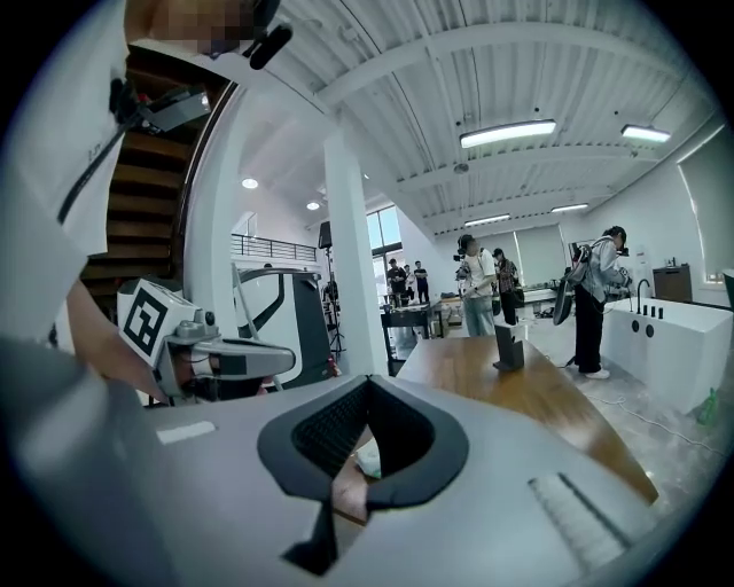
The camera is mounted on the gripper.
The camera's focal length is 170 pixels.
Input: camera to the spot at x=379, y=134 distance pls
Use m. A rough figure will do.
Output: The picture puts the spot at x=379, y=134 at a depth of 1.6m.
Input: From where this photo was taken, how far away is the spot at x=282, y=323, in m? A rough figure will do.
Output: The range from the camera to the spot at x=282, y=323 is 1.1m.
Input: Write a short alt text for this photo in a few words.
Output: Fisheye gripper view of people in a bright white room
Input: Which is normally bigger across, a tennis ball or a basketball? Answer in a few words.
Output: A basketball
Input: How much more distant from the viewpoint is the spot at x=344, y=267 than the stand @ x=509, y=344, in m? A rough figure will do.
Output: The spot at x=344, y=267 is more remote from the camera than the stand @ x=509, y=344 by 0.8m.
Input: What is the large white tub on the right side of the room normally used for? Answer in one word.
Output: Bathing
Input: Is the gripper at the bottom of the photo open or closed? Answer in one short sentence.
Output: The gripper looks closed, with its finger tips meeting at the far end.
